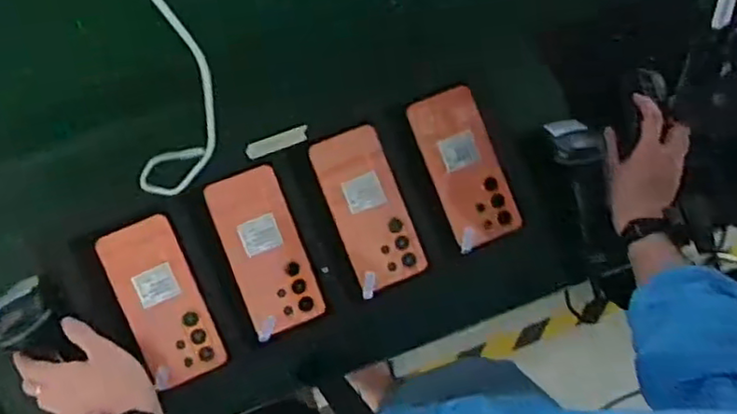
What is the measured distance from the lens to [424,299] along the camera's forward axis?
0.691 metres

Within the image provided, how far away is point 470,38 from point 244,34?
0.241 meters

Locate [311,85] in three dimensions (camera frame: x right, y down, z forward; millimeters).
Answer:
(-60, -126, 678)

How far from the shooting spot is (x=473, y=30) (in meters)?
0.707

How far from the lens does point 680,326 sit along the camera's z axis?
524 millimetres

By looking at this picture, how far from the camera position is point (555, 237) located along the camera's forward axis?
70.1 cm

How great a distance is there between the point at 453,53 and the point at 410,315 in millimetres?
287

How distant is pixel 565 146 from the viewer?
70.1 centimetres

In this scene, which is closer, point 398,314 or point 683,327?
point 683,327

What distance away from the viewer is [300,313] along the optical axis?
68.1 centimetres

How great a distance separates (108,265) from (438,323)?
343mm

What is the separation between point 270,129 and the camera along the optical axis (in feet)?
2.226

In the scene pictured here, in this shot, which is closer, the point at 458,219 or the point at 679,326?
the point at 679,326

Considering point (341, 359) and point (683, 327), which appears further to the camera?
point (341, 359)

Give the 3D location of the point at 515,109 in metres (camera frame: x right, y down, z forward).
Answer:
(0.161, -0.107, 0.716)

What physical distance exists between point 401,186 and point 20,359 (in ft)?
1.374

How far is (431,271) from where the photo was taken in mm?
694

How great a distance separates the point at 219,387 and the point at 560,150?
0.436 metres

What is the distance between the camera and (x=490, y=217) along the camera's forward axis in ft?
2.308

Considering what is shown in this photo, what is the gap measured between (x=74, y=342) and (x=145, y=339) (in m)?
0.066

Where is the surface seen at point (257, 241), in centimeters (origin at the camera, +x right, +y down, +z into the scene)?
(-11.5, 3.6, 68.1)
